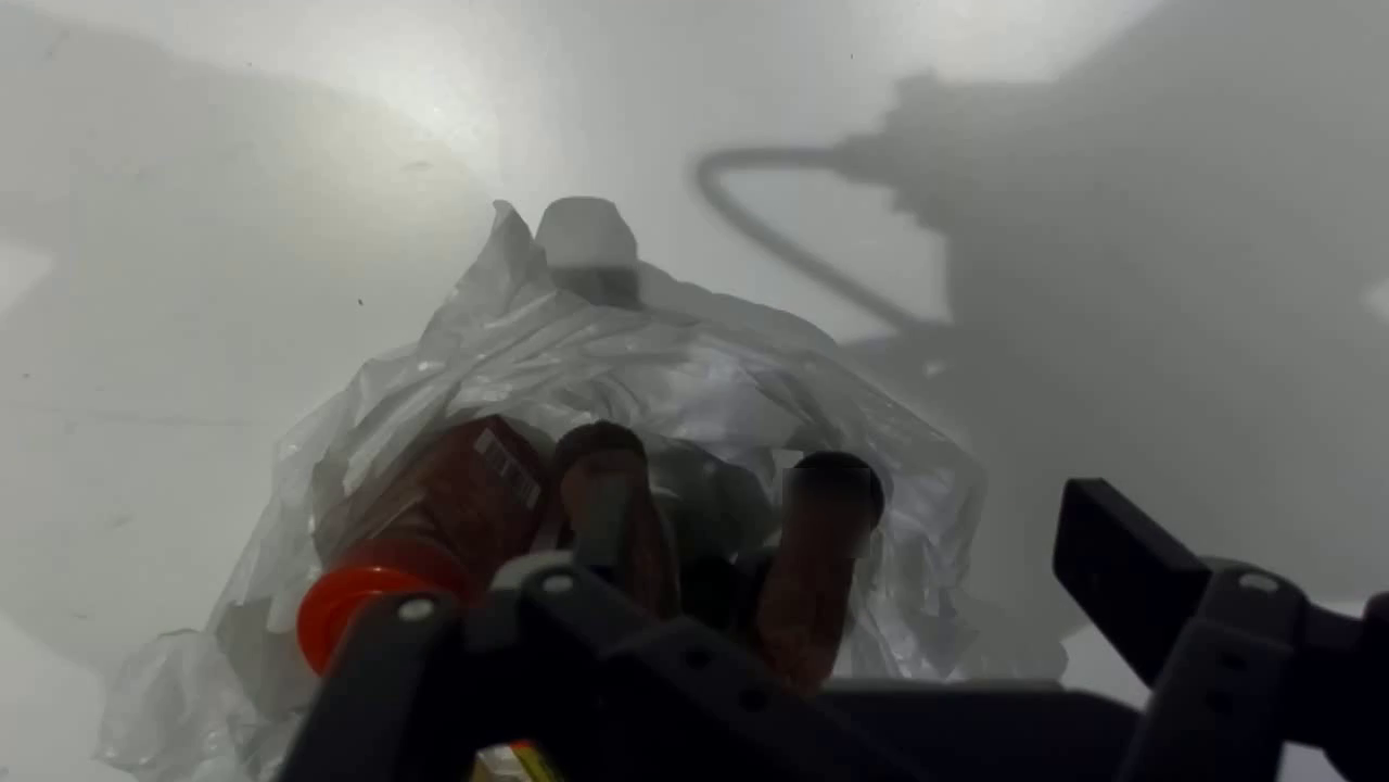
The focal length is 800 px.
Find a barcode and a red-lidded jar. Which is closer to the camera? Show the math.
Barcode: at (494, 452), depth ≈ 26.3 cm
Red-lidded jar: at (450, 522), depth ≈ 22.5 cm
Comparison: 22.5 < 26.3
Closer to the camera: red-lidded jar
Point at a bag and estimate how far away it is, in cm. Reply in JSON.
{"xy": [735, 394], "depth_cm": 27.5}
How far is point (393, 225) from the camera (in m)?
0.279
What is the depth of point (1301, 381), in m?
0.300
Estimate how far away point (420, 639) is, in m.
0.101
